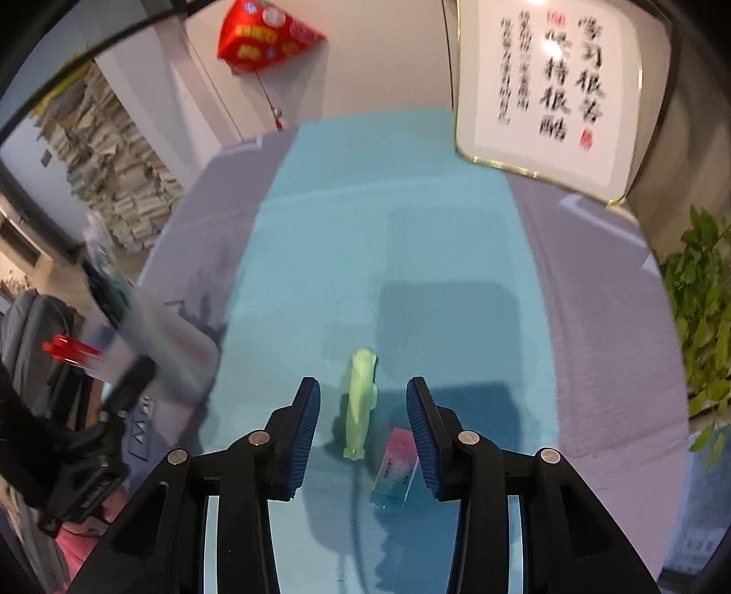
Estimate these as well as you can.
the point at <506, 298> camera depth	178 mm
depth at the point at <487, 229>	205 mm
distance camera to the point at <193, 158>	569 mm
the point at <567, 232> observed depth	188 mm
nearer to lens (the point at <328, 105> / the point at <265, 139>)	the point at <265, 139>
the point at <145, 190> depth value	789 mm
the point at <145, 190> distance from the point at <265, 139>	855 mm
